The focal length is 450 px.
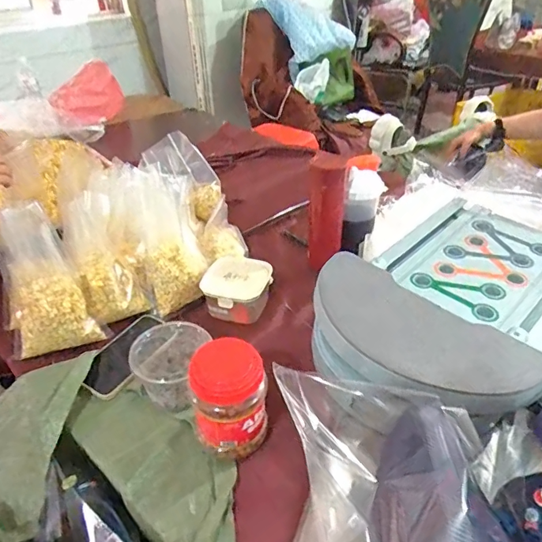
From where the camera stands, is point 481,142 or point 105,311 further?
point 481,142

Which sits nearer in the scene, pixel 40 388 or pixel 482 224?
pixel 40 388

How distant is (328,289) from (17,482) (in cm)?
50.0

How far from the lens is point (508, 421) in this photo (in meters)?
0.586

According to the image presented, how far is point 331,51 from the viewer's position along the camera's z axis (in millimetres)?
1974

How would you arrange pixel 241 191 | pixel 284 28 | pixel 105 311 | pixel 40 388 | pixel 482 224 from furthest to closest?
pixel 284 28 → pixel 241 191 → pixel 482 224 → pixel 105 311 → pixel 40 388

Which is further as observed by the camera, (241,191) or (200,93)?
(200,93)

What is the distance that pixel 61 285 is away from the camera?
0.683 meters

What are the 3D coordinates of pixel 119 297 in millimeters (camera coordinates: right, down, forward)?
(-242, 42, 727)

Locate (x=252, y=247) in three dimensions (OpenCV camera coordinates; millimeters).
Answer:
(-39, -49, 939)

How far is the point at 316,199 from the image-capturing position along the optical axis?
83.9 cm

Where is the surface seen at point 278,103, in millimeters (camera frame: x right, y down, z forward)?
(30, -702, 1901)

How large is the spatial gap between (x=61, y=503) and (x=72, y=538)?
0.171 feet

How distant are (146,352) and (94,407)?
4.09 inches

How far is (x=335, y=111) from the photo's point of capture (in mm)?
2181

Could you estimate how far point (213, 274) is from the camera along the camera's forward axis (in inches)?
30.09

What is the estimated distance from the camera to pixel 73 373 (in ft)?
2.107

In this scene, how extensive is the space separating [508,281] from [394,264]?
18.0 cm

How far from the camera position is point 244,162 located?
1.290 meters

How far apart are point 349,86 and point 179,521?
6.737ft

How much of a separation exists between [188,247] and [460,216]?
0.513 meters

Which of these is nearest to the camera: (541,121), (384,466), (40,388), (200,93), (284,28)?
(384,466)

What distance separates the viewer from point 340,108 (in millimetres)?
2204
